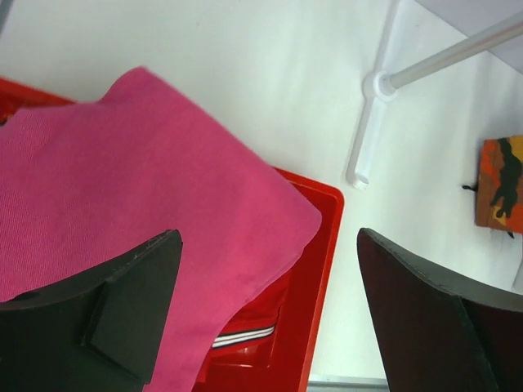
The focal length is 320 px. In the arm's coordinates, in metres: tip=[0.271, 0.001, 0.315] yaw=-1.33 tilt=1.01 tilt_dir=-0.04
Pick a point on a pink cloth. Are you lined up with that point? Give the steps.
Pink cloth: pixel (102, 175)
Going straight down, the gripper lands at: (195, 230)
Offset right in the image: about -0.082 m
Offset up in the image: about 0.048 m
Image right, in the arm's axes = (cos(yaw), sin(yaw)) = (cos(-1.33), sin(-1.33)) = (0.238, -0.971)
Image up, in the arm's axes = (-sin(yaw), cos(yaw)) = (0.971, 0.238)
Move = offset right * image right + offset up * image up = -0.082 * (0.238, -0.971) + 0.048 * (0.971, 0.238) = (0.027, 0.091) m
Target = tip + move = (0.271, 0.001) + (0.027, 0.091) = (0.298, 0.092) m
Distance to move = sqrt(0.027^2 + 0.091^2) = 0.095 m
Lined up (within 0.02 m)? 0.095 >= 0.02, so no
